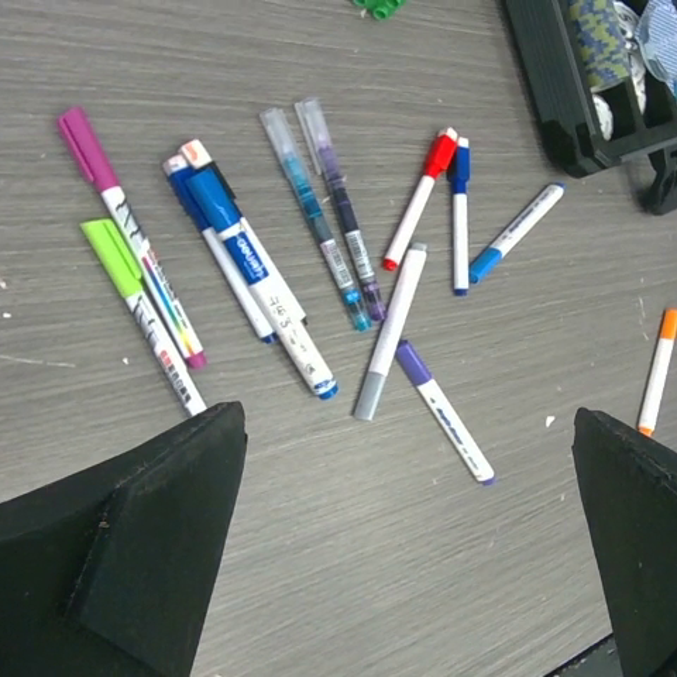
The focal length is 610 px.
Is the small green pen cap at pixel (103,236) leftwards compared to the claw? Yes
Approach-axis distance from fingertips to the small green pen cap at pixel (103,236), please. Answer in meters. Around 0.149m
